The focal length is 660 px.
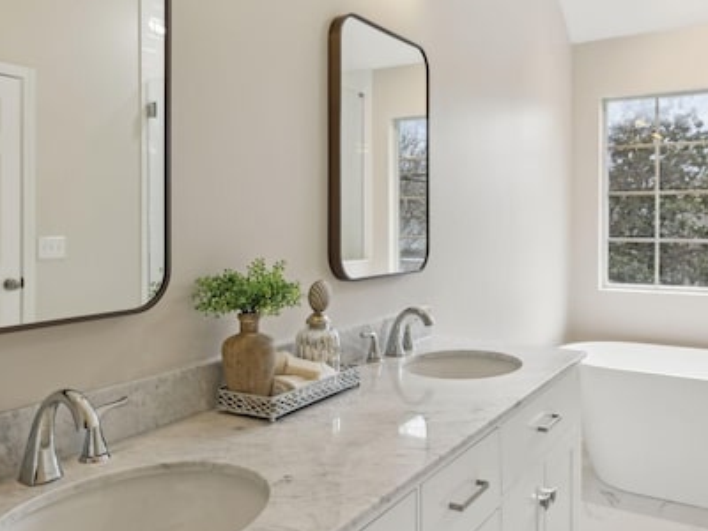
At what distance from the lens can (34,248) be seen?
114cm

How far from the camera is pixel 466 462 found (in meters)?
1.34

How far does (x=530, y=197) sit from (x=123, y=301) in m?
2.52

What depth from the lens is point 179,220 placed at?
1.41 m

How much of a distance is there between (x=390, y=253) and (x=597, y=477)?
202cm

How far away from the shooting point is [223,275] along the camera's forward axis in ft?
4.81

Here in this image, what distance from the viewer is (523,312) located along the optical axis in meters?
3.33

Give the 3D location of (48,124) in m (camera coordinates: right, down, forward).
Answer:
(-0.53, -0.25, 1.14)

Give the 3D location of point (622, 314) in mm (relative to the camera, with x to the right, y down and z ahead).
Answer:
(1638, 293, 4007)

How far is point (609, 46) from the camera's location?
396cm

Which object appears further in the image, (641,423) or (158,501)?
(641,423)

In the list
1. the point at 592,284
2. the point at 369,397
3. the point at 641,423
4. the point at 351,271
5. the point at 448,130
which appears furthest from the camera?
the point at 592,284

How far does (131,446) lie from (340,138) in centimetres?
101

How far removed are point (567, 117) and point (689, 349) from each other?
5.02 feet

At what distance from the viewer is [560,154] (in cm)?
386

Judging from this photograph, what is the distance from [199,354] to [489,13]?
6.92 feet

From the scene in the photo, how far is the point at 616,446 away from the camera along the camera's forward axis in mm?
3251

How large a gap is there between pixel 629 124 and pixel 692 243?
82 cm

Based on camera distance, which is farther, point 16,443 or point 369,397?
point 369,397

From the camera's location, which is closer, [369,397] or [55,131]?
[55,131]

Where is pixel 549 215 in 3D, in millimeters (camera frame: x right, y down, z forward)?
(1115, -290, 3707)

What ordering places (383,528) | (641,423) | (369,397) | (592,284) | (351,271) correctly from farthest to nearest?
(592,284) > (641,423) > (351,271) > (369,397) > (383,528)

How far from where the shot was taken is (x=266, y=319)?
167 cm
